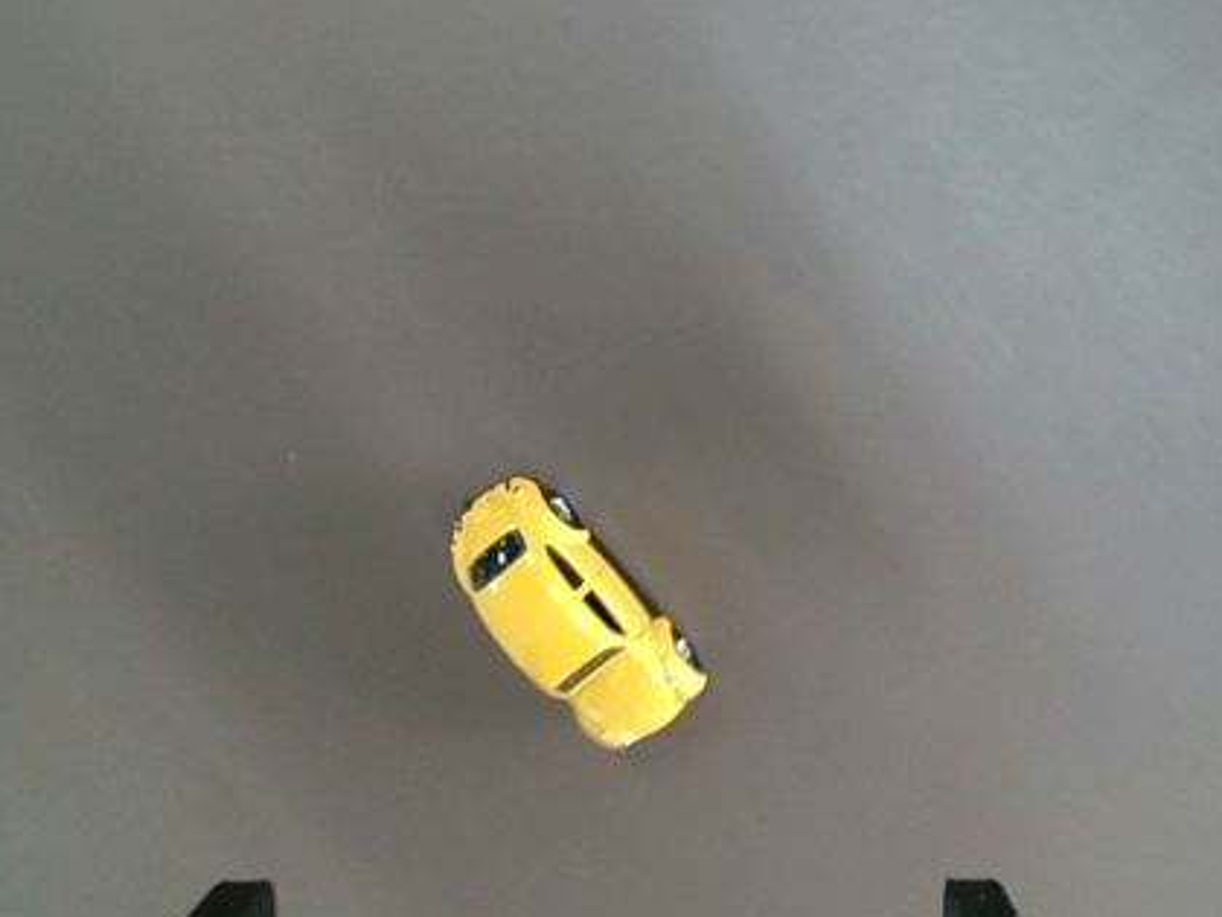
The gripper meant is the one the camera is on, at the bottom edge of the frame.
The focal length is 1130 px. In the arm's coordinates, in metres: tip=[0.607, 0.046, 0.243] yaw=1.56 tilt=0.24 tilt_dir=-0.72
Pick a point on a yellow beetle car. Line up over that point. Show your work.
Yellow beetle car: at (554, 601)
Going straight down, the gripper lands at: (765, 464)
Error right in the image ~ -0.069 m
Error up in the image ~ -0.039 m
Image right, in the arm's axes = (cos(yaw), sin(yaw)) = (cos(1.56), sin(1.56)) = (0.011, 1.000)
Image up, in the arm's axes = (-sin(yaw), cos(yaw)) = (-1.000, 0.011)
Move = error right * image right + error up * image up = -0.069 * (0.011, 1.000) + (-0.039) * (-1.000, 0.011) = (0.038, -0.069) m
New position = tip + move = (0.607, 0.046) + (0.038, -0.069) = (0.645, -0.023) m
Distance to move = sqrt(0.038**2 + (-0.069)**2) = 0.079 m
Lined up already (within 0.02 m)? 0.079 >= 0.02, so no
